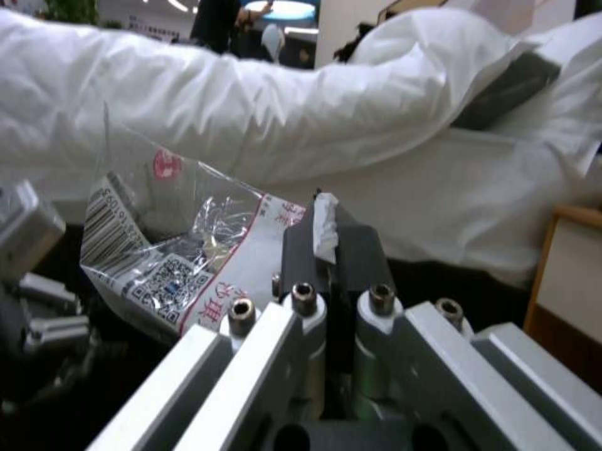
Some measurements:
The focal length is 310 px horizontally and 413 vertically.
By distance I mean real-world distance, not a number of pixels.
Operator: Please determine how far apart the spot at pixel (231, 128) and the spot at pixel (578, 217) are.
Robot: 24.8 in.
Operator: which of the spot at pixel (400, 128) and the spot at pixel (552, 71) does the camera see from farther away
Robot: The spot at pixel (552, 71).
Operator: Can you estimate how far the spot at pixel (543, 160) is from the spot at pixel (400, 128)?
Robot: 13.1 in.
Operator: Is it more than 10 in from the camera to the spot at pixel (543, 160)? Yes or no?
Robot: Yes.
